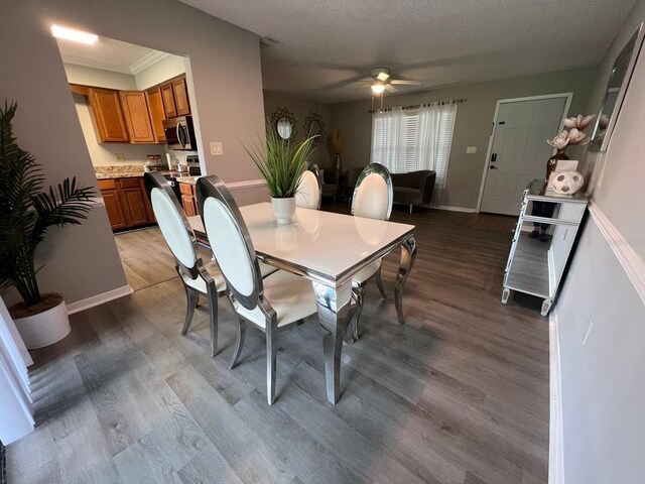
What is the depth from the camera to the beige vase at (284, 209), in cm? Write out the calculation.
Opposite edges: (283, 197), (283, 224)
Actual size across the line of sight ≈ 17.3 cm
Apparent size = 224 − 197 = 27 px
Focal length ≈ 260 px
Distance from the camera = focal length × actual size ÷ apparent size = 260 × 17.3 ÷ 27 = 166.6 cm
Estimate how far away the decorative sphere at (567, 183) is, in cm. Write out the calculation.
Opposite edges: (551, 183), (583, 183)
Actual size across the line of sight ≈ 23.0 cm
Apparent size = 583 − 551 = 32 px
Distance from the camera = focal length × actual size ÷ apparent size = 260 × 23.0 ÷ 32 = 186.9 cm
